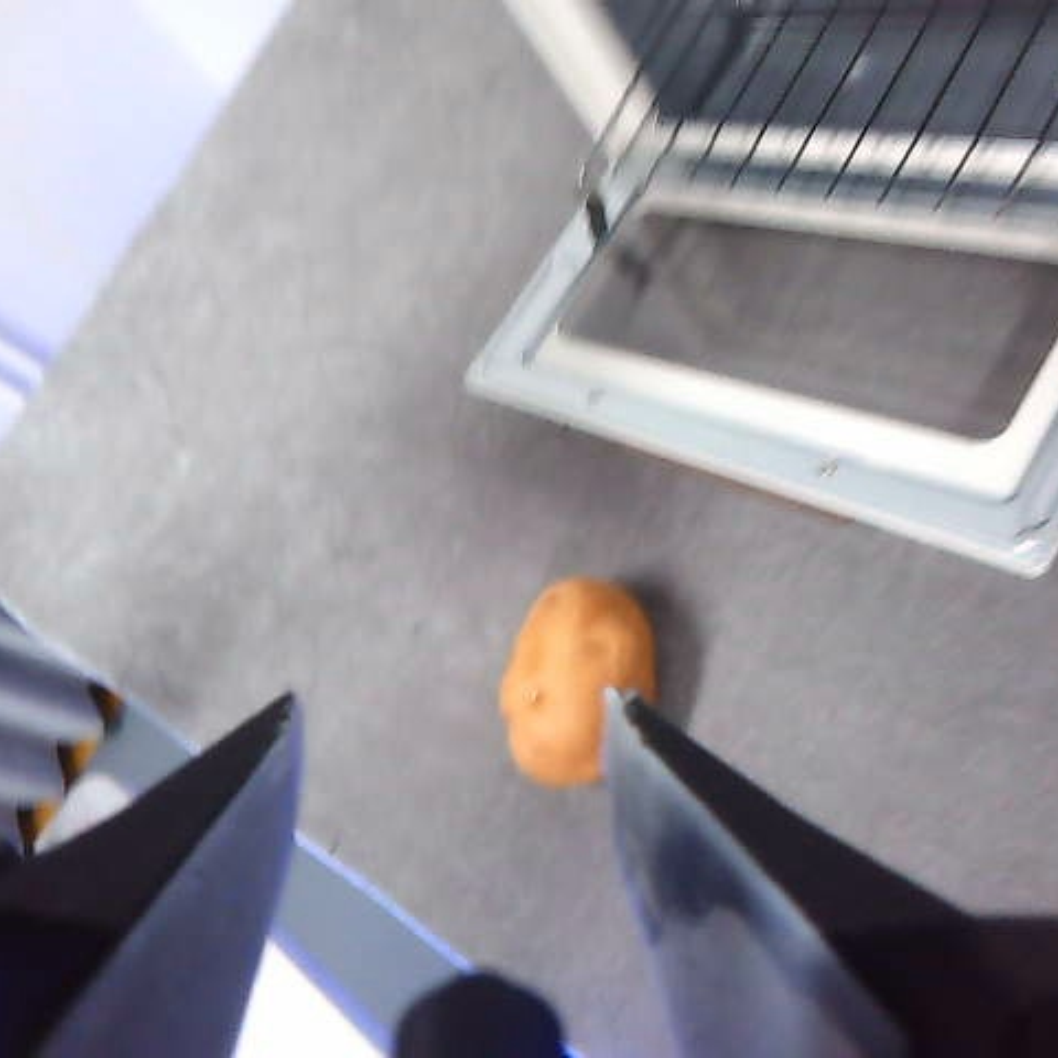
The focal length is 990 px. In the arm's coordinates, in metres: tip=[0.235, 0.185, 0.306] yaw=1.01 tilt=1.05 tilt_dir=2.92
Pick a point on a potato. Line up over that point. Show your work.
Potato: pixel (580, 682)
Going straight down, the gripper lands at: (887, 1014)
Gap right in the picture ≈ -0.081 m
Gap up in the picture ≈ 0.120 m
Picture right, in the arm's axes = (cos(yaw), sin(yaw)) = (cos(1.01), sin(1.01)) = (0.532, 0.847)
Picture up, in the arm's axes = (-sin(yaw), cos(yaw)) = (-0.847, 0.532)
Move = gap right · picture right + gap up · picture up = -0.081 · (0.532, 0.847) + 0.120 · (-0.847, 0.532) = (-0.145, -0.005) m
New position = tip + move = (0.235, 0.185) + (-0.145, -0.005) = (0.090, 0.180) m
Length of the move = √((-0.145)² + (-0.005)²) = 0.145 m
Lined up before moving (within 0.02 m)? 0.145 ≥ 0.02, so no
